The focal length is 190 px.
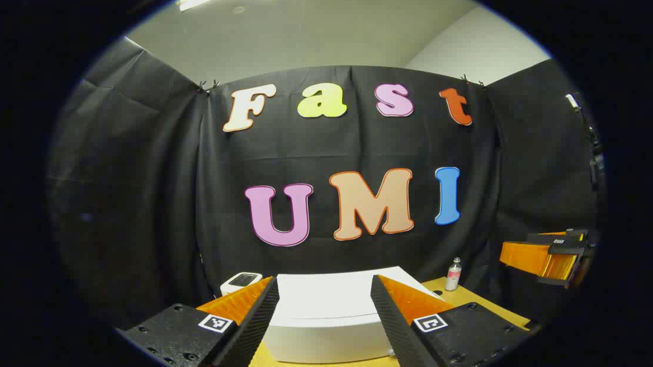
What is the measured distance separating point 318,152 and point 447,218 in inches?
25.87

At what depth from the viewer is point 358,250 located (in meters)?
0.726

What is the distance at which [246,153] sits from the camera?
2.635 ft

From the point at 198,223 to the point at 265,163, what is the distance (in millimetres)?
488

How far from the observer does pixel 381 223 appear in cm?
73.0

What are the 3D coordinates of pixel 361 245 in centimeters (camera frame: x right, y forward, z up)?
(14.5, 72.7, -28.7)

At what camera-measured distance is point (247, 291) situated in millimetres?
107

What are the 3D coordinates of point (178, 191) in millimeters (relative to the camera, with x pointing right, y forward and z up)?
(-698, 685, -31)

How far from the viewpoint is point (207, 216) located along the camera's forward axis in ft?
2.504

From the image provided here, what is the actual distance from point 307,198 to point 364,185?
0.236 meters

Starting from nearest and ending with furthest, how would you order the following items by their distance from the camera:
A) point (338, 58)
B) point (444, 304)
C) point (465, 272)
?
point (444, 304) < point (465, 272) < point (338, 58)

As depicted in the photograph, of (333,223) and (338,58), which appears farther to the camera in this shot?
(338,58)

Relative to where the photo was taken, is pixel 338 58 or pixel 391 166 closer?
pixel 391 166

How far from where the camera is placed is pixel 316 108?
0.789m

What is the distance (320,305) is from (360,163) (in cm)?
59.7

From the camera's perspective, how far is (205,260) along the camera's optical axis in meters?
0.721

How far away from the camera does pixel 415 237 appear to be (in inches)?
28.19
